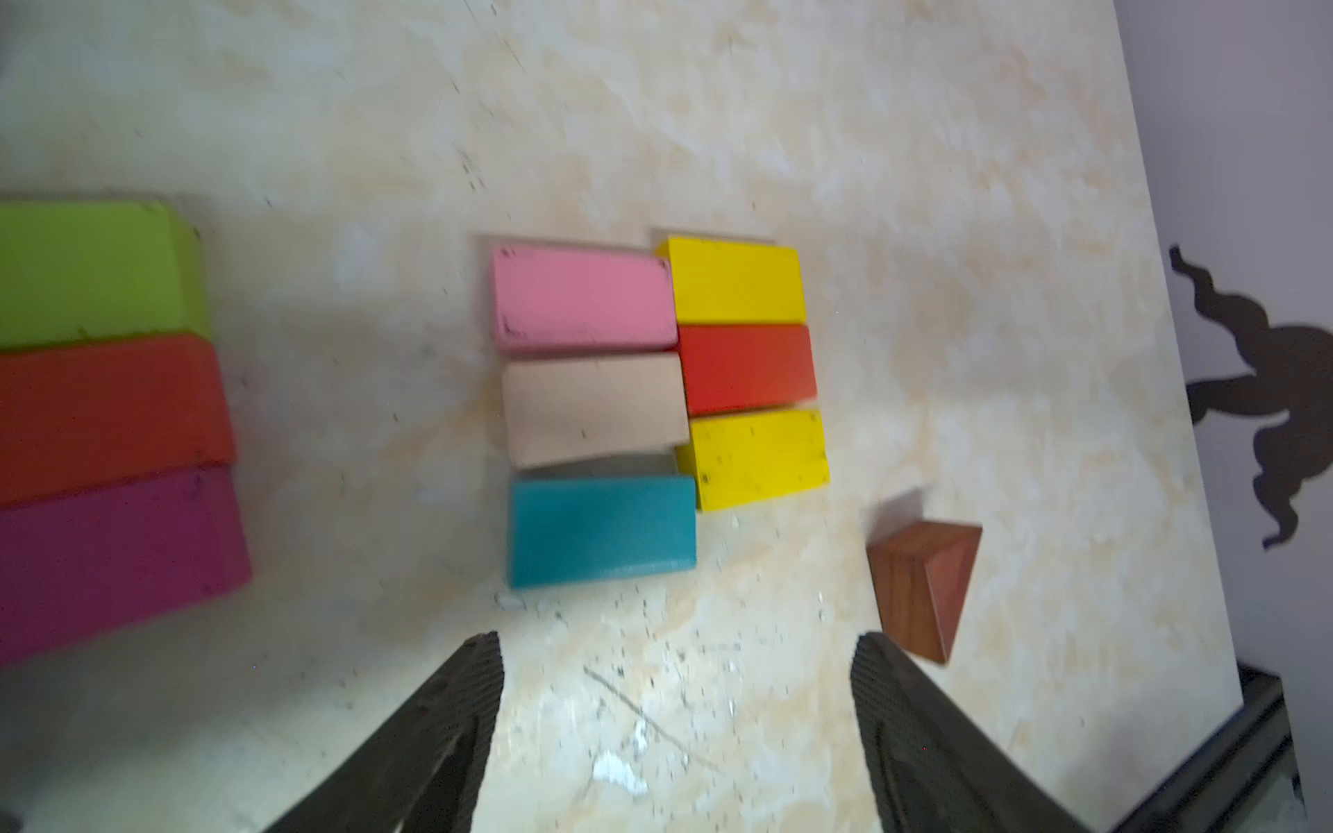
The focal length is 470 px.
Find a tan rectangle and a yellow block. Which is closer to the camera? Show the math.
Tan rectangle: at (585, 409), depth ~ 14.8 cm
Yellow block: at (752, 455), depth ~ 17.4 cm
Comparison: 14.8 < 17.4
Answer: tan rectangle
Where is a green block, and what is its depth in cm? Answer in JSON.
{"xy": [127, 250], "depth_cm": 10.5}
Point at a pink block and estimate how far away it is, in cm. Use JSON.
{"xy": [118, 553], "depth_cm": 10.0}
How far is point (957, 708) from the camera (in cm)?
7.3
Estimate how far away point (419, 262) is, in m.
0.14
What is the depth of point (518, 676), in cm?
14.5
